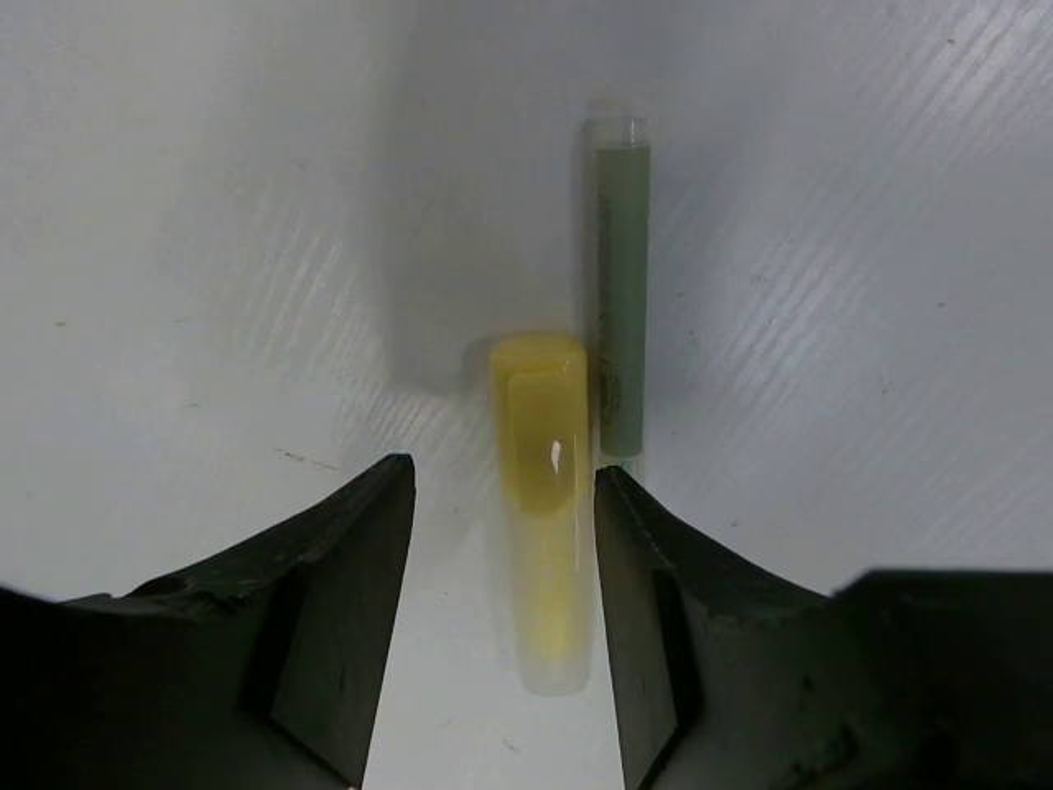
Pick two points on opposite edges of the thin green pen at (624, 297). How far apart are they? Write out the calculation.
Actual size ≈ 1.1 cm
Edge pixels: (599, 298), (645, 297)
Size in pixels = √((645 − 599)² + (298 − 297)²) = 46 px
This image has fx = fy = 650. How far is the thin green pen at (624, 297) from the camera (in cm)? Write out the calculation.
Depth = focal length × actual size ÷ size in pixels = 650 × 1.1 ÷ 46 = 15.5 cm
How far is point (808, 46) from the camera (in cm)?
13.5
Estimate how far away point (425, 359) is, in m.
0.17
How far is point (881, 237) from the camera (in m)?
0.15
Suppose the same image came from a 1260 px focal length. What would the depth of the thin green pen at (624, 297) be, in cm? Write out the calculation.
Depth = focal length × actual size ÷ size in pixels = 1260 × 1.1 ÷ 46 = 30.1 cm
